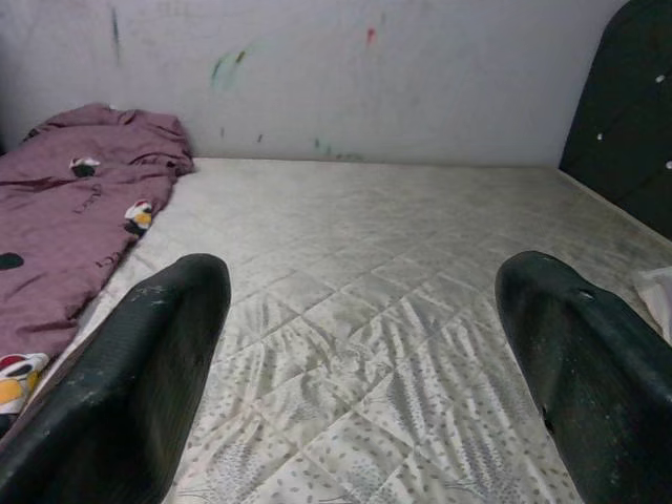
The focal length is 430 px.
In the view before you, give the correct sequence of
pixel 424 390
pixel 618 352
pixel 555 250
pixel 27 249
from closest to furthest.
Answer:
1. pixel 618 352
2. pixel 424 390
3. pixel 27 249
4. pixel 555 250

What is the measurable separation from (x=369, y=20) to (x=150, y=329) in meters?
1.294

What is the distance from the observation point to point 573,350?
72mm

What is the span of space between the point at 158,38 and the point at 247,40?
23.9 centimetres

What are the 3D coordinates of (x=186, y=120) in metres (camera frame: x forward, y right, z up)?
(1.264, -0.454, 0.386)

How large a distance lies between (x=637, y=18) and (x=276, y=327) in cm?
121.8

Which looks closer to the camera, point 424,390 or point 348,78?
point 424,390

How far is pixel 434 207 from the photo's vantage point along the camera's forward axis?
3.594 ft

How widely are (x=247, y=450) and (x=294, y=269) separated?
37.8 cm

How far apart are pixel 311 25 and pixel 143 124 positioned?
0.540 metres

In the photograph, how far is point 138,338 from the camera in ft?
0.212

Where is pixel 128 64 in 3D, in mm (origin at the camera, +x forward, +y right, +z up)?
(1179, -584, 515)

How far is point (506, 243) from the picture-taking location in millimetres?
959

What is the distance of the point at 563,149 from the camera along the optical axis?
139.1 centimetres

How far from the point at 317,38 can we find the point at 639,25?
842 mm

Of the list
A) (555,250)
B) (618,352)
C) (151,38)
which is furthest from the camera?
(151,38)

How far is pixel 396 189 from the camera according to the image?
3.858ft

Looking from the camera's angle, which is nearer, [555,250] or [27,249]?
[27,249]

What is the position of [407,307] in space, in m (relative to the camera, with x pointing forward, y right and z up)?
(0.735, 0.117, -0.097)

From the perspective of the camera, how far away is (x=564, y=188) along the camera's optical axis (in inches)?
50.10

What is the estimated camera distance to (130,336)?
0.065 meters

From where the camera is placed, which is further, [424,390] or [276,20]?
[276,20]

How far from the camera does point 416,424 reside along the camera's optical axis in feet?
1.741
